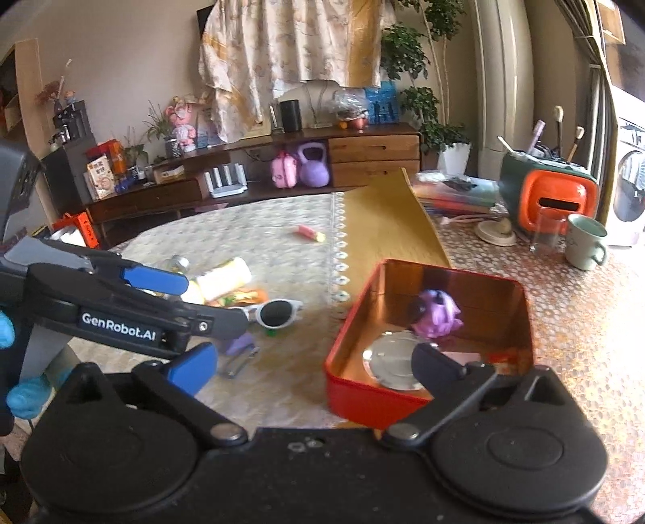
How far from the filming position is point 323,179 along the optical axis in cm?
169.6

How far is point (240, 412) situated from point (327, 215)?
1.508 ft

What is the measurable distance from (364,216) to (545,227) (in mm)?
366

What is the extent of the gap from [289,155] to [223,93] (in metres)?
0.61

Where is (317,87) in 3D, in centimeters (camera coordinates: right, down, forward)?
(0.5, -121.0, 167.3)

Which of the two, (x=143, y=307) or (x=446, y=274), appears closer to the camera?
(x=143, y=307)

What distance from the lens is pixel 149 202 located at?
73.22 inches

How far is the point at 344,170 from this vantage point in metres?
1.64

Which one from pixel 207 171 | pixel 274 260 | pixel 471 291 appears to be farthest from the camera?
pixel 207 171

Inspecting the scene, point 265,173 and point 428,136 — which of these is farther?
point 265,173

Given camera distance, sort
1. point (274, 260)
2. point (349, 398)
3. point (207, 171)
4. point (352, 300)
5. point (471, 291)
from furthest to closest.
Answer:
point (207, 171) > point (274, 260) > point (352, 300) > point (471, 291) > point (349, 398)

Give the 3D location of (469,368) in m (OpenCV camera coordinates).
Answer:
(0.048, 0.029, 0.083)

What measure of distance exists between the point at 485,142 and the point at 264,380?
1773 millimetres

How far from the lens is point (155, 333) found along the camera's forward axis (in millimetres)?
124

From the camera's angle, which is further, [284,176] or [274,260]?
[284,176]

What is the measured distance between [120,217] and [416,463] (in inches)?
99.13

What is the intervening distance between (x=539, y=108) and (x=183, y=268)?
1.91m

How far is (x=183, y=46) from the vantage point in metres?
1.48

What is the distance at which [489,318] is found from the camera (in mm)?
328

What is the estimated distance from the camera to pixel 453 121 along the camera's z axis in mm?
1516

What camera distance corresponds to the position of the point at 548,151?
44.3 cm

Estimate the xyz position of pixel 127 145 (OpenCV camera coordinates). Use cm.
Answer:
(-155.7, -106.7, 194.4)

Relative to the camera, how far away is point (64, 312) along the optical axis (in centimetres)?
9.5
